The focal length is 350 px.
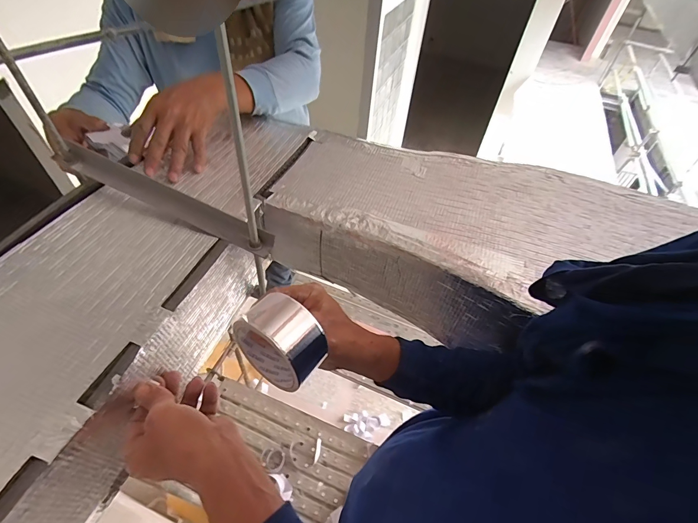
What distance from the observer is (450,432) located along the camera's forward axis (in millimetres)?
353

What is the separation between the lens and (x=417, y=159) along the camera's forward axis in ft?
1.98

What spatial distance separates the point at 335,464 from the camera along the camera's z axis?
1415mm

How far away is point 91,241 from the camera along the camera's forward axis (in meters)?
0.45

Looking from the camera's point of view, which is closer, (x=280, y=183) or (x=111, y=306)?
(x=111, y=306)

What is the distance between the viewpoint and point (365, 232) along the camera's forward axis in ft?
1.61

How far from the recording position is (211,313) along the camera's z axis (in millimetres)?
478

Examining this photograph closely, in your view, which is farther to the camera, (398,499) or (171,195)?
(171,195)

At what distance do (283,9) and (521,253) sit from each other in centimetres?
66.8

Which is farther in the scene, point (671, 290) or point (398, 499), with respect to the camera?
point (398, 499)

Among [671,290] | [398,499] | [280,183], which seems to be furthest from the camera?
[280,183]

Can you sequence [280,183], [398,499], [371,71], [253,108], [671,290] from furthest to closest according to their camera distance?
[371,71] > [253,108] > [280,183] > [398,499] > [671,290]

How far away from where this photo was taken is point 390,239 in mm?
478

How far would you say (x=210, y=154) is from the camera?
58.7 centimetres

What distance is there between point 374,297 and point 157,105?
0.43 meters

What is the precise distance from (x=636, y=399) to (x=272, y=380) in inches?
12.11

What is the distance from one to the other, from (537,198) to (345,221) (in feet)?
0.98

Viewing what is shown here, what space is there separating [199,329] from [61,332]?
144 millimetres

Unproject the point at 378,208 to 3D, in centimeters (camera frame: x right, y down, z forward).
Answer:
(4.4, -7.9, 51.9)

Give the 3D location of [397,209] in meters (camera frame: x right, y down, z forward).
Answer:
(0.071, -0.077, 0.519)

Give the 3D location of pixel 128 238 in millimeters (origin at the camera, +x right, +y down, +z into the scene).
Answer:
(-288, -30, 457)

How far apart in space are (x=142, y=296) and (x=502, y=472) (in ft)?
1.31

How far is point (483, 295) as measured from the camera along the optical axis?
428mm
